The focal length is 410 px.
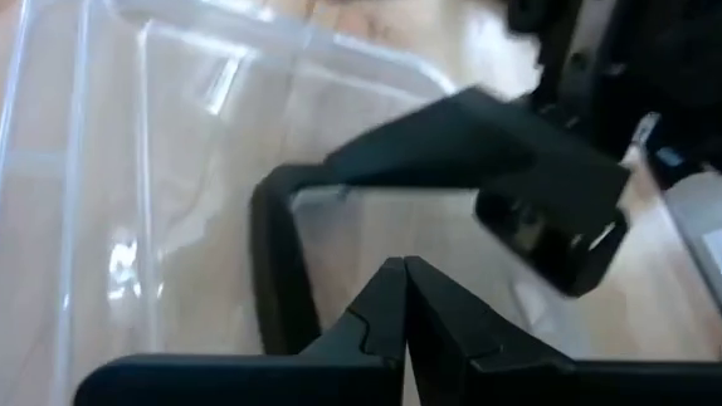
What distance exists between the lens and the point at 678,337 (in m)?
0.25

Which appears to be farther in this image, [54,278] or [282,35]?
[282,35]

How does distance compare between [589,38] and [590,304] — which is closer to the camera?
[589,38]

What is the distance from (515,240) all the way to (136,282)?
12.2 cm

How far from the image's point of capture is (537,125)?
12.5cm

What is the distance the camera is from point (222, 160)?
130 millimetres

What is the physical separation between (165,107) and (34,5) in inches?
1.90

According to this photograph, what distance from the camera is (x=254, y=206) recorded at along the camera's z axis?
0.416 feet

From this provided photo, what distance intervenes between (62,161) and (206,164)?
0.04m

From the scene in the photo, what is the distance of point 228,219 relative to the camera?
12.2 centimetres

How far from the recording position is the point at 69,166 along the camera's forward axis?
106 millimetres

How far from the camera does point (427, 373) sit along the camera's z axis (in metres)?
0.08

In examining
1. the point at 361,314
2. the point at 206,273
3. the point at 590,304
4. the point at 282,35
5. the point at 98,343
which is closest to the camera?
the point at 361,314

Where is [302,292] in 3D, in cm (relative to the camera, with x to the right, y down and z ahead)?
(-1.7, 2.6, 11.7)

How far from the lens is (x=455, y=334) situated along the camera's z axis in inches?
2.51

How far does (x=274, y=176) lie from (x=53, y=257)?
0.205ft

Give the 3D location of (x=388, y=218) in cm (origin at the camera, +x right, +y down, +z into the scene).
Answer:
(1.0, 0.6, 15.7)

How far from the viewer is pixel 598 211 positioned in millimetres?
120

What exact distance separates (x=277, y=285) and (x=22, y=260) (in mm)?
59

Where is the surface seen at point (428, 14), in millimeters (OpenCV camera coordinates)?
(46, -130, 279)

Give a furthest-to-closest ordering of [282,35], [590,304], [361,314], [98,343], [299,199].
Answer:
[590,304]
[282,35]
[299,199]
[98,343]
[361,314]

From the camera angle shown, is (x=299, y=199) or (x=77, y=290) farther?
(x=299, y=199)

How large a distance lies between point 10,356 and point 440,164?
0.11 metres
